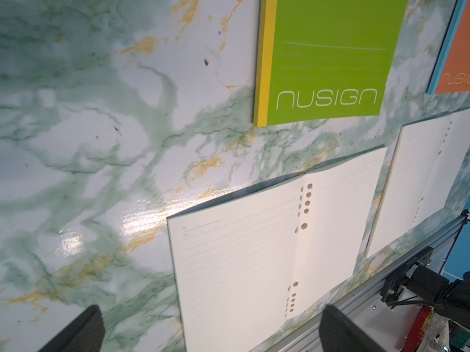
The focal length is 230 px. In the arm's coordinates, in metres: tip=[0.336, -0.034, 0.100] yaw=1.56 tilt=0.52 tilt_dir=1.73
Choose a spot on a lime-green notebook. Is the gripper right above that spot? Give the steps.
Lime-green notebook: at (328, 40)
Where the gripper would land: (146, 220)
Gap right in the image ≈ 0.159 m
Gap up in the image ≈ 0.118 m
Image right, in the arm's axes = (cos(yaw), sin(yaw)) = (cos(1.56), sin(1.56)) = (0.011, 1.000)
Image up, in the arm's axes = (-sin(yaw), cos(yaw)) = (-1.000, 0.011)
Move = gap right × image right + gap up × image up = 0.159 × (0.011, 1.000) + 0.118 × (-1.000, 0.011) = (-0.116, 0.160) m
Goal = tip + move = (0.336, -0.034) + (-0.116, 0.160) = (0.220, 0.126) m
Length of the move = √((-0.116)² + 0.160²) = 0.198 m
Lined up (within 0.02 m)? 0.198 ≥ 0.02, so no
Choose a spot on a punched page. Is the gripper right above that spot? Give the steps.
Punched page: at (233, 242)
Where the gripper would land: (146, 220)
Gap right in the image ≈ 0.078 m
Gap up in the image ≈ -0.042 m
Image right, in the arm's axes = (cos(yaw), sin(yaw)) = (cos(1.56), sin(1.56)) = (0.011, 1.000)
Image up, in the arm's axes = (-sin(yaw), cos(yaw)) = (-1.000, 0.011)
Move = gap right × image right + gap up × image up = 0.078 × (0.011, 1.000) + (-0.042) × (-1.000, 0.011) = (0.043, 0.078) m
Goal = tip + move = (0.336, -0.034) + (0.043, 0.078) = (0.379, 0.044) m
Length of the move = √(0.043² + 0.078²) = 0.089 m
Lined up (within 0.02 m)? 0.089 ≥ 0.02, so no
